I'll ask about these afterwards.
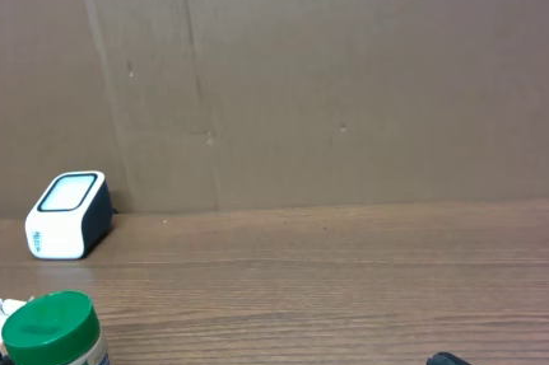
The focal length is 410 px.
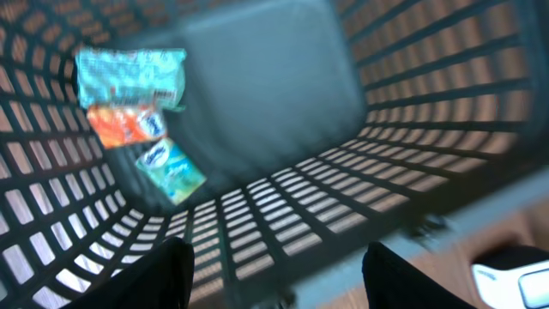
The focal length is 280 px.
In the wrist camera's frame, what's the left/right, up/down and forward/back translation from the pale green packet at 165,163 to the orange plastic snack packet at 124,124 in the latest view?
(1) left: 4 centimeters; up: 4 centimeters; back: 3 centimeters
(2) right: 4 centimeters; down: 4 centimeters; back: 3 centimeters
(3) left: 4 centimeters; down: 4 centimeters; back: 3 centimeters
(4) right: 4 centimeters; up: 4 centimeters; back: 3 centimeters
(1)
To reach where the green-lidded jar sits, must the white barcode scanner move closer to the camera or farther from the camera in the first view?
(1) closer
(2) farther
(1)
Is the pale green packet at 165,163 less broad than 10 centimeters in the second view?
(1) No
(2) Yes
(2)
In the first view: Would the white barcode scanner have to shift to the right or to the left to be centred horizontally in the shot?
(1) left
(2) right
(2)
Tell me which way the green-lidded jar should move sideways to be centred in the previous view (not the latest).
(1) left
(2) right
(2)
